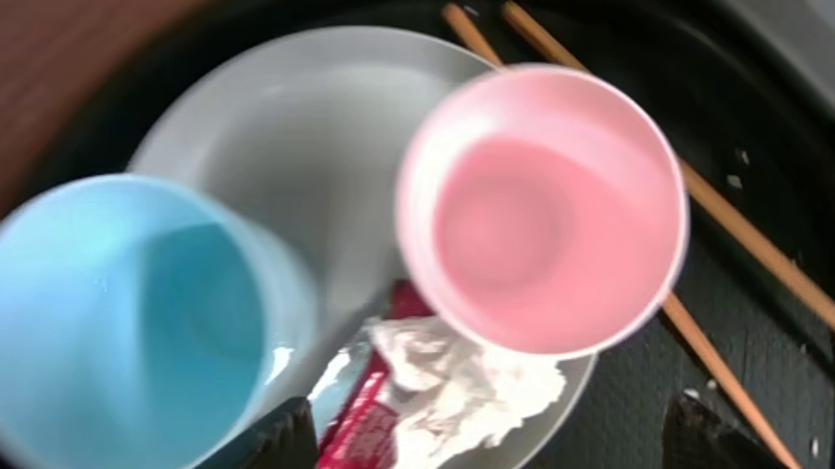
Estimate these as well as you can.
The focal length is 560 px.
Q: Does a tool sliding straight from the white tissue near [481, 387] to the blue cup near [134, 328] move toward the image's left edge?
A. yes
B. no
A: A
Q: In the camera's view, which way would the blue cup near [134, 328] need to slide to line up with the white tissue near [481, 387]: left or right?
A. right
B. left
A: A
